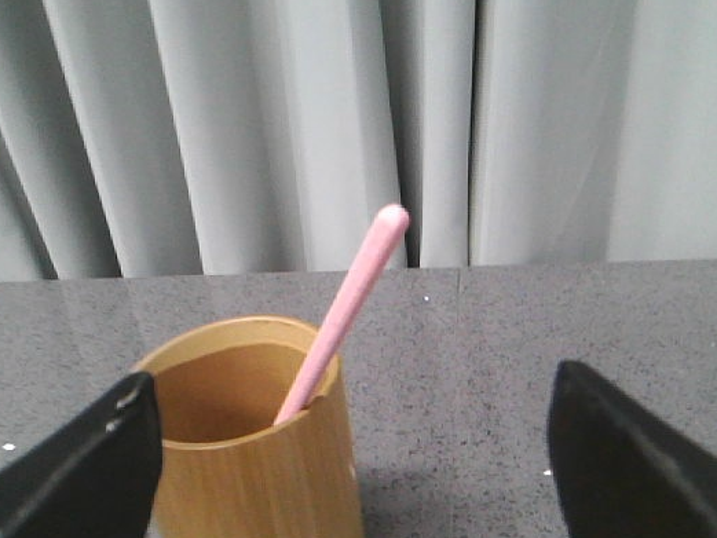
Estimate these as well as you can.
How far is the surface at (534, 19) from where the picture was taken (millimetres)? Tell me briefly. Seen from the camera, the surface at (534, 19) lies at a depth of 487 millimetres.
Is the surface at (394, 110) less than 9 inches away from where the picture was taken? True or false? false
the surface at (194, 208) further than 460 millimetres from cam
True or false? true
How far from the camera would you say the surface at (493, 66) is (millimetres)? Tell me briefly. The surface at (493, 66) appears at a camera distance of 502 millimetres.
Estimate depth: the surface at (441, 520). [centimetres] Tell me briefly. Seen from the camera, the surface at (441, 520) lies at a depth of 35.1 centimetres.
